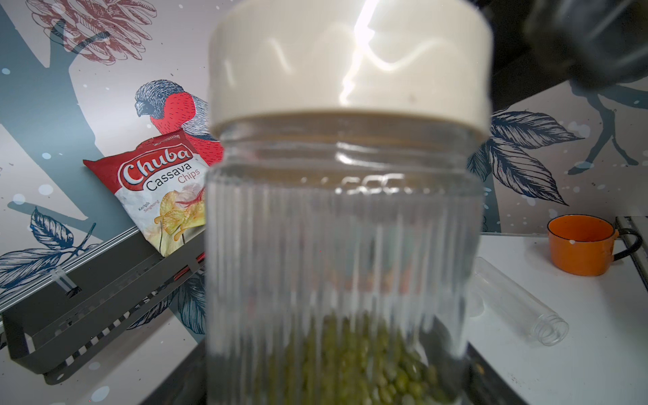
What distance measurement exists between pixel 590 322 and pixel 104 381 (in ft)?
2.894

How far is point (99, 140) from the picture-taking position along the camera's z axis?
44.9 centimetres

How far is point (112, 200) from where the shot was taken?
45.5cm

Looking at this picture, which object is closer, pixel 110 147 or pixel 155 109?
pixel 110 147

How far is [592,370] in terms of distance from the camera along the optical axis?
34.3 centimetres

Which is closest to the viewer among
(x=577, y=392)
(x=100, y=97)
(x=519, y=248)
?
(x=577, y=392)

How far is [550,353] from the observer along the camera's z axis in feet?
1.240

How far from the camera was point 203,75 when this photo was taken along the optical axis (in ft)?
1.971

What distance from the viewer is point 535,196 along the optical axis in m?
0.605

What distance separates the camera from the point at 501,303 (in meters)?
0.465

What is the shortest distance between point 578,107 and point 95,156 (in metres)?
0.998

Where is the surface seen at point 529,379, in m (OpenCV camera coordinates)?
(0.331, 0.272, 0.362)

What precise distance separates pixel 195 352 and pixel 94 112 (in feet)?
1.952

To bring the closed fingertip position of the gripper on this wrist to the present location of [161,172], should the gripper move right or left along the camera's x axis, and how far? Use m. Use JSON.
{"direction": "left", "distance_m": 0.316}

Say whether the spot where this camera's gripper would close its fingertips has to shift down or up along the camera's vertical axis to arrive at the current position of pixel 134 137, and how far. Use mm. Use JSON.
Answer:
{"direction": "up", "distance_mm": 172}

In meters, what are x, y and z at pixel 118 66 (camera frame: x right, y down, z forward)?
(-0.429, -0.258, 0.477)

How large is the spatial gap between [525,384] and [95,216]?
799 millimetres

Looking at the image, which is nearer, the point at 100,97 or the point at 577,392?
the point at 577,392

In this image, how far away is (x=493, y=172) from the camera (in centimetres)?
63.3

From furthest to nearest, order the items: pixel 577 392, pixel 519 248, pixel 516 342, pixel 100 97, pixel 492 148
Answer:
pixel 492 148 > pixel 519 248 > pixel 100 97 > pixel 516 342 > pixel 577 392

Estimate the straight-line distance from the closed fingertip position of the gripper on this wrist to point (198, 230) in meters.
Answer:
0.397

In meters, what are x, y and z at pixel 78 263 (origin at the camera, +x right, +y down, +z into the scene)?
(-0.400, 0.101, 0.372)

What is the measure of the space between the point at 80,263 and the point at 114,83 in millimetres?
339

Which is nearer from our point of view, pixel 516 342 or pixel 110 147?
pixel 516 342

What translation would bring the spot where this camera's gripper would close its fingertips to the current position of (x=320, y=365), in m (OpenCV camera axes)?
(-0.001, -0.011, -0.038)

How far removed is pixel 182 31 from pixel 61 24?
0.220 m

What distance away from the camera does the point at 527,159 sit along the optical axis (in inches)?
22.69
